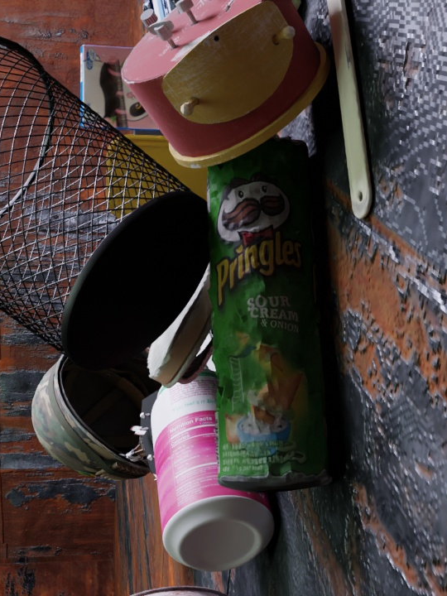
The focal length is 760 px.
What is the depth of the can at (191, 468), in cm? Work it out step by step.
Opposite edges: (162, 388), (236, 568)
Actual size parallel to the image plane ~ 16.6 cm
Size in the image = sqrt((236 - 162)**2 + (568 - 388)**2) = 195 px
Depth = focal length * actual size / size in the image = 760 * 16.6 / 195 = 64.7 cm
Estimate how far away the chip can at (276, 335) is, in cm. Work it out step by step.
Opposite edges: (258, 146), (278, 489)
Actual size parallel to the image plane ~ 22.0 cm
Size in the image = sqrt((278 - 258)**2 + (489 - 146)**2) = 344 px
Depth = focal length * actual size / size in the image = 760 * 22.0 / 344 = 48.6 cm
